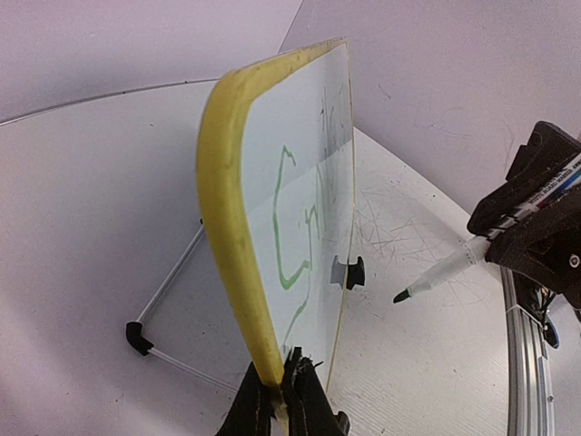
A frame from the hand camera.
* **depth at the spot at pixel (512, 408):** 260 mm
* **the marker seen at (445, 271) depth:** 104 mm
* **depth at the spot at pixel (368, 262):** 363 mm
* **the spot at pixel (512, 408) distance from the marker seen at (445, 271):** 357 mm
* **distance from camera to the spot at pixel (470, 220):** 107 mm
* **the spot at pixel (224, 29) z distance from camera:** 558 mm
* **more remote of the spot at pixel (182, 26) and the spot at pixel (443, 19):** the spot at pixel (443, 19)
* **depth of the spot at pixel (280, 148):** 74 mm
